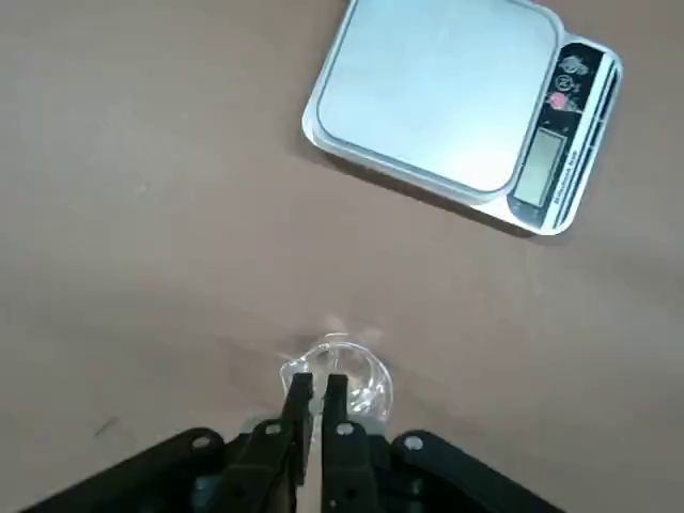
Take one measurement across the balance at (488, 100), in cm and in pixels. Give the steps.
Real span: about 19.9 cm
Edge pixels: (335, 40), (599, 143)
Span in pixels = sqrt((599 - 335)^2 + (143 - 40)^2) = 283 px
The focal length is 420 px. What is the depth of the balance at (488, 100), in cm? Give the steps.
Distance = focal length * real span / span in pixels = 420 * 19.9 / 283 = 29.5 cm
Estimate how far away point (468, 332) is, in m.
0.30
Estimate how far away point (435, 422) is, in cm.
29.8
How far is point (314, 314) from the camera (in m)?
0.30
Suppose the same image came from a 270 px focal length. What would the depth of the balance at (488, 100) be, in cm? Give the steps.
Distance = focal length * real span / span in pixels = 270 * 19.9 / 283 = 19.0 cm
